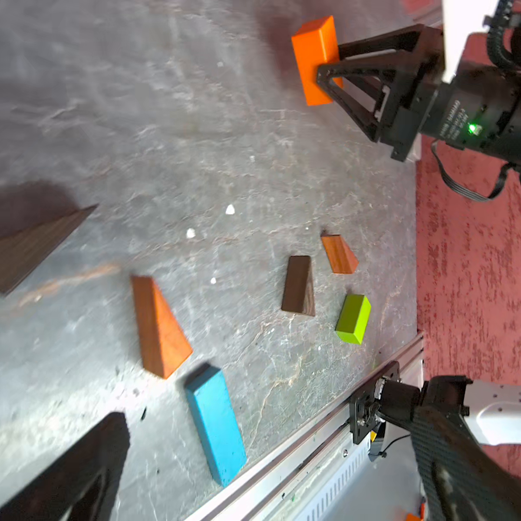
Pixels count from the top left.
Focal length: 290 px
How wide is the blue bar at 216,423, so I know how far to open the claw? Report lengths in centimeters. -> About 3.4 cm.
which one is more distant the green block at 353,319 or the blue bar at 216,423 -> The green block is further away.
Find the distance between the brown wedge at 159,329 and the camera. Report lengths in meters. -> Estimated at 0.187 m.
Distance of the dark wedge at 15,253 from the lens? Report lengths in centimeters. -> It's 13.5 cm away.
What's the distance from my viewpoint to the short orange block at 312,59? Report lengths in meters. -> Estimated at 0.265 m.
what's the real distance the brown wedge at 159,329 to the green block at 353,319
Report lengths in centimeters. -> They're about 29.6 cm apart.
